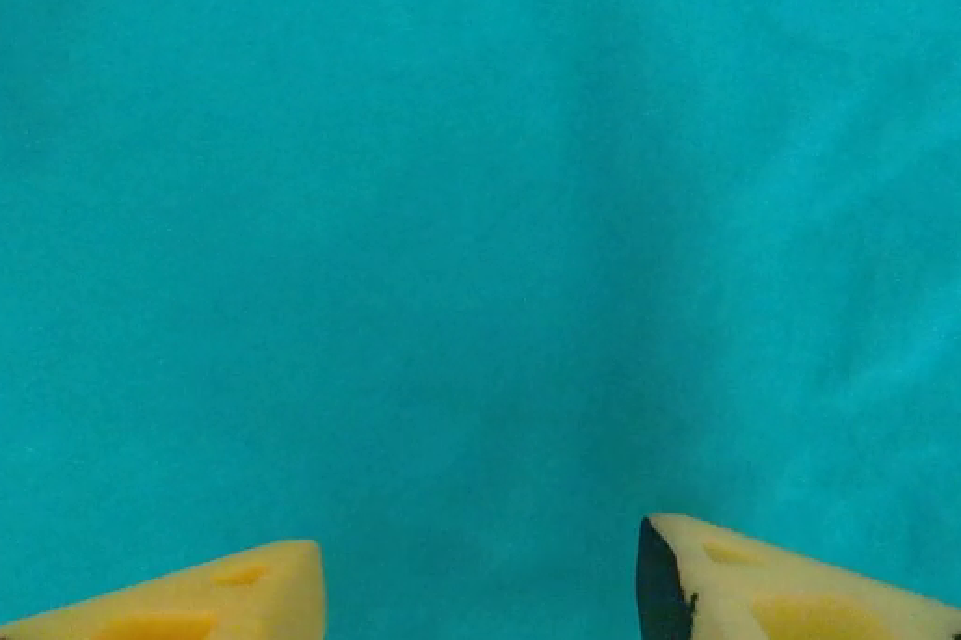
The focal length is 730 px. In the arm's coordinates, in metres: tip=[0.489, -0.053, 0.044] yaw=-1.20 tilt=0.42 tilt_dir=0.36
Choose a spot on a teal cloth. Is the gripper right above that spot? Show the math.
Teal cloth: pixel (447, 207)
Going straight down, the gripper lands at: (478, 506)
Offset right in the image ~ -0.004 m
Offset up in the image ~ 0.045 m
Image right, in the arm's axes = (cos(yaw), sin(yaw)) = (cos(-1.20), sin(-1.20)) = (0.362, -0.932)
Image up, in the arm's axes = (-sin(yaw), cos(yaw)) = (0.932, 0.362)
Move = offset right * image right + offset up * image up = -0.004 * (0.362, -0.932) + 0.045 * (0.932, 0.362) = (0.040, 0.020) m
New position = tip + move = (0.489, -0.053) + (0.040, 0.020) = (0.529, -0.033) m
Distance to move = sqrt(0.040**2 + 0.020**2) = 0.045 m
Lined up (within 0.02 m)? 0.045 >= 0.02, so no
